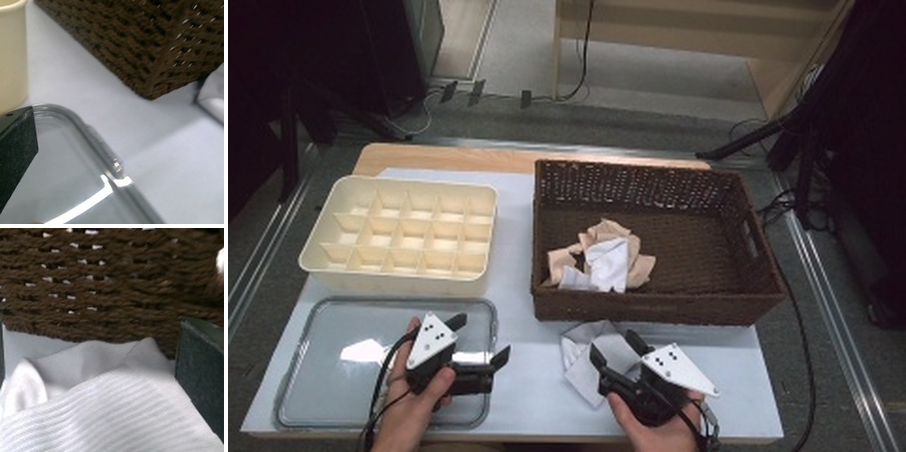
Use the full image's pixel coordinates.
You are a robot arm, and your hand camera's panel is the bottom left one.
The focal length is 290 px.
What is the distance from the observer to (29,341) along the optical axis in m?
0.209

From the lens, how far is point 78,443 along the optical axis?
13.5cm

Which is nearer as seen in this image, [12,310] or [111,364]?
[111,364]

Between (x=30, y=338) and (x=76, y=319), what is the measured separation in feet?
0.152

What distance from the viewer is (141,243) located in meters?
0.131

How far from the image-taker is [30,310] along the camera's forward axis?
7.78 inches

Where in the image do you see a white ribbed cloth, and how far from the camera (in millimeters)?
(105, 428), 136 millimeters

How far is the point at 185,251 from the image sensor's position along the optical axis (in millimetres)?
125

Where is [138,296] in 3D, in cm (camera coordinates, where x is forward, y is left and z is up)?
(16.2, -1.4, 2.4)

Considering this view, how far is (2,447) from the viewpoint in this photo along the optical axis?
14.0 centimetres

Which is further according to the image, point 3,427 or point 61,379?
point 61,379

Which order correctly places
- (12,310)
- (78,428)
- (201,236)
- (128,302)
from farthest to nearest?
(12,310) → (128,302) → (78,428) → (201,236)

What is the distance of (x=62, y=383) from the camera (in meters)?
0.180

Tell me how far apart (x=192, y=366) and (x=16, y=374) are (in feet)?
0.372

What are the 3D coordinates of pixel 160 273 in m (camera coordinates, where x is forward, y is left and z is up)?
(0.145, -0.023, 0.032)

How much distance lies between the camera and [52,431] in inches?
5.51

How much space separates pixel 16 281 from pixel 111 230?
8.2 centimetres

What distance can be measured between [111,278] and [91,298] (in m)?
0.020
